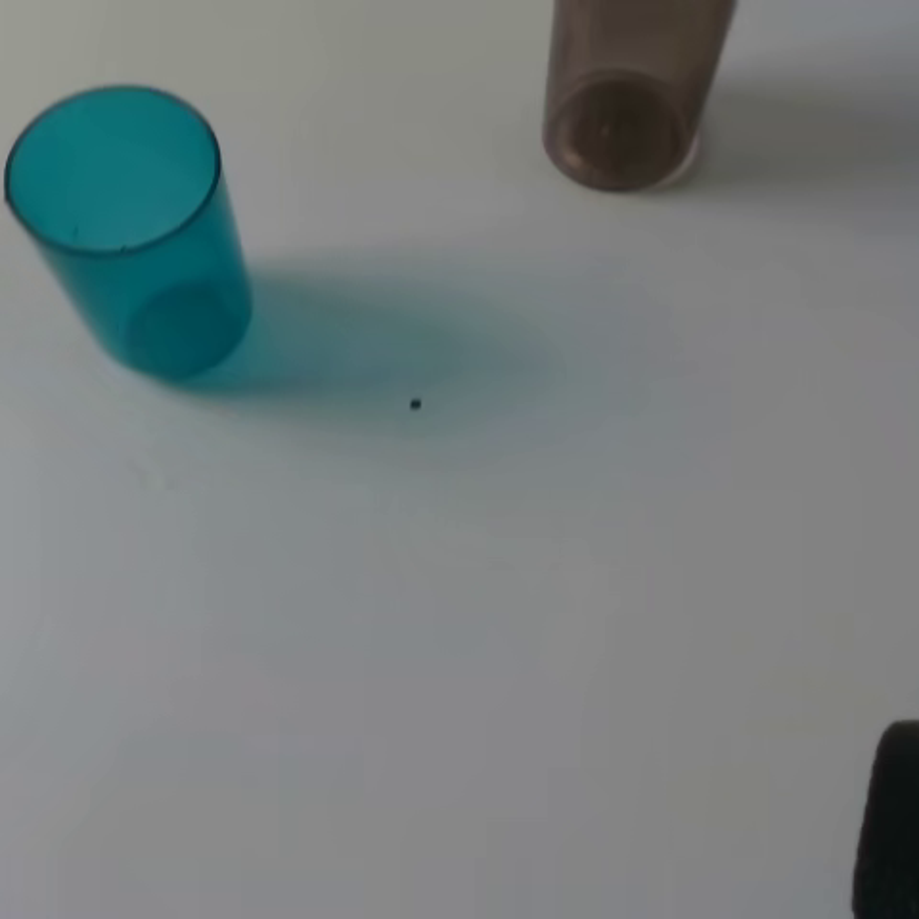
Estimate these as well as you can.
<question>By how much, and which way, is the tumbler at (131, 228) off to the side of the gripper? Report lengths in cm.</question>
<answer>8.5 centimetres left</answer>
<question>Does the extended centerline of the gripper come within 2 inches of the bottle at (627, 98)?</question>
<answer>nope</answer>
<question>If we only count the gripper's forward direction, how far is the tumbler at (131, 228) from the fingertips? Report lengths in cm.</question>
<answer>about 36.8 centimetres</answer>
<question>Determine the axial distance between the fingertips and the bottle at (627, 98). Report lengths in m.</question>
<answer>about 0.362 metres</answer>
